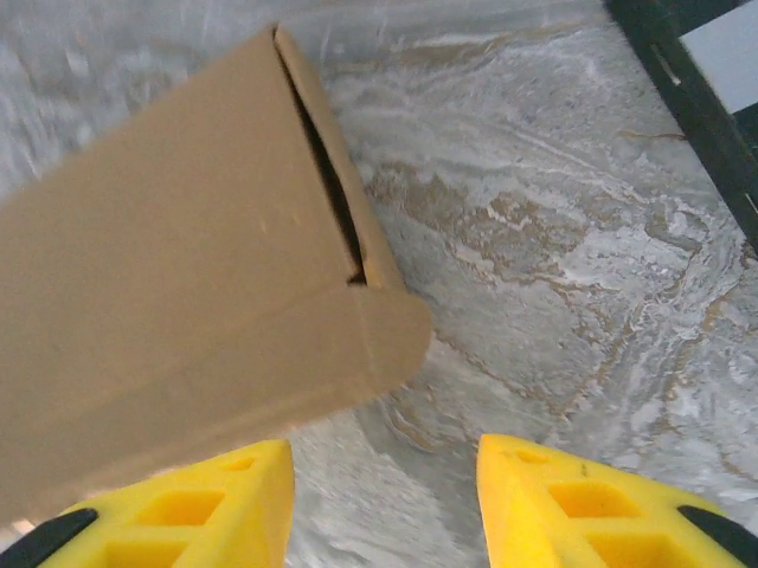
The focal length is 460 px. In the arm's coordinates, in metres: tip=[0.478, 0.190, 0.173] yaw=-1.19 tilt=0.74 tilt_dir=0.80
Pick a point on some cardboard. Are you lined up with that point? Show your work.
Cardboard: at (204, 298)
Where the gripper would land, going straight down: (490, 415)
Error right in the image ≈ -0.128 m
Error up in the image ≈ 0.059 m
Image right, in the arm's axes = (cos(yaw), sin(yaw)) = (cos(-1.19), sin(-1.19)) = (0.372, -0.928)
Image up, in the arm's axes = (-sin(yaw), cos(yaw)) = (0.928, 0.372)
Move = error right × image right + error up × image up = -0.128 × (0.372, -0.928) + 0.059 × (0.928, 0.372) = (0.007, 0.141) m
Goal = tip + move = (0.478, 0.190) + (0.007, 0.141) = (0.485, 0.331) m
Length of the move = √(0.007² + 0.141²) = 0.141 m
Lined up (within 0.02 m)? 0.141 ≥ 0.02, so no
